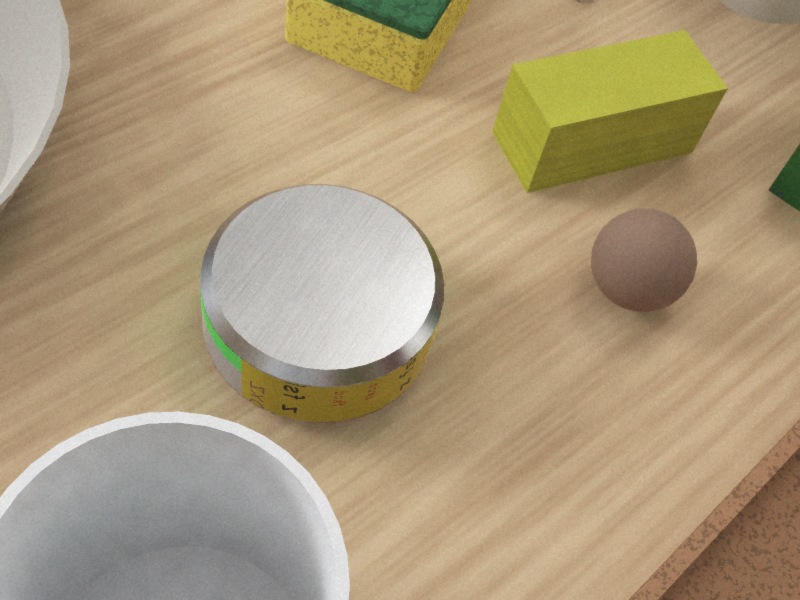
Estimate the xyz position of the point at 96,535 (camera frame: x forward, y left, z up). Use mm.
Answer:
(292, 87, -67)

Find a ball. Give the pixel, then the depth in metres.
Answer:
(644, 260), 0.374 metres

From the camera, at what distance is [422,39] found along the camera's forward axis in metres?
0.426

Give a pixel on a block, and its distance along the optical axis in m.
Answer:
(606, 109), 0.407 m

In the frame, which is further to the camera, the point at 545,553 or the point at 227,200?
the point at 227,200

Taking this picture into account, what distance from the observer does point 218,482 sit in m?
0.281

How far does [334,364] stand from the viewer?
33.4 centimetres

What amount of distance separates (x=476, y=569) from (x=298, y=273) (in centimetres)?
11.6

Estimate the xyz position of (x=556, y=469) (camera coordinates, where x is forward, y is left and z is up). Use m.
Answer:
(0.363, -0.056, -0.060)

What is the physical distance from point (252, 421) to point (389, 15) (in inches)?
7.09

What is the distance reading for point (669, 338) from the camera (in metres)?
0.400

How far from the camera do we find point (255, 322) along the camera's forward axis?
1.111 feet

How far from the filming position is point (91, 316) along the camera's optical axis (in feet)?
1.220

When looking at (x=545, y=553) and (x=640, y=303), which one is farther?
(x=640, y=303)

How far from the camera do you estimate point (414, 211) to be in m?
0.418

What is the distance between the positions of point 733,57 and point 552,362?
0.206m

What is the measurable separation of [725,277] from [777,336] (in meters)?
0.032

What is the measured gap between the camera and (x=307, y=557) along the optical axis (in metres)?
0.277

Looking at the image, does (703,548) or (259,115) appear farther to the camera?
(259,115)
